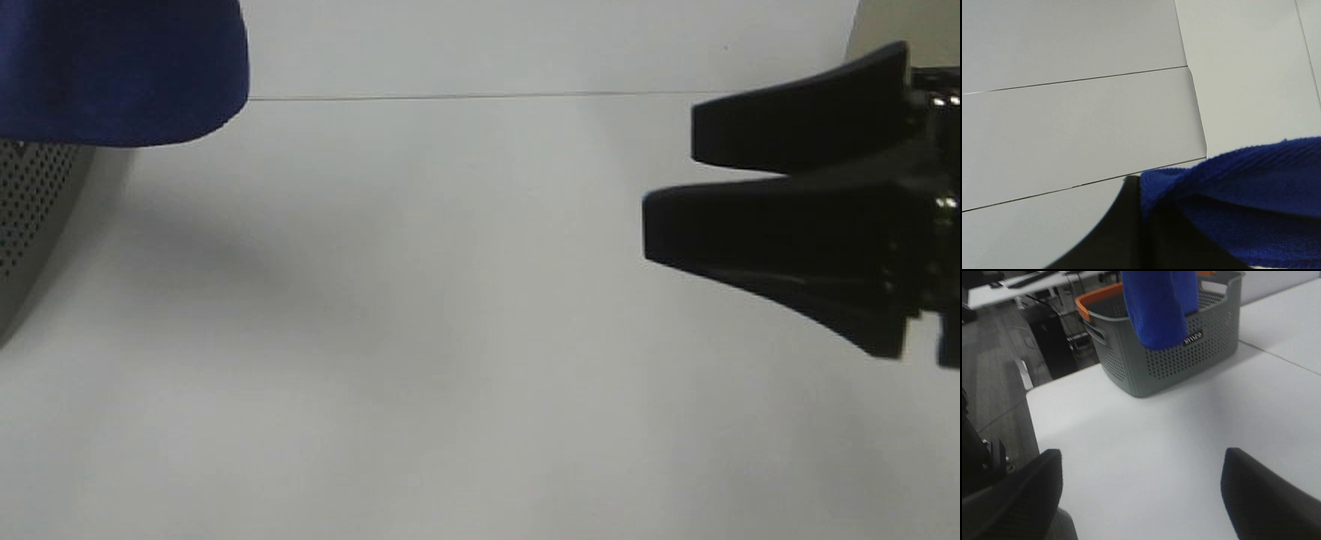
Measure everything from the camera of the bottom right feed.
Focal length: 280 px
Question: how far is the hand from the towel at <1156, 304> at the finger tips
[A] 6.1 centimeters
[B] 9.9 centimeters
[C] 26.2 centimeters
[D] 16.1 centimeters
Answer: C

